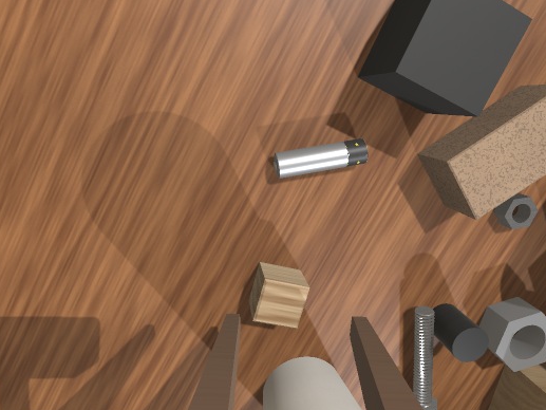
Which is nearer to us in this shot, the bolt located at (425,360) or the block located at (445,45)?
the block
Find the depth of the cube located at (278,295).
22.0 centimeters
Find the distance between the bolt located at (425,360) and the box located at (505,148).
14.0 centimeters
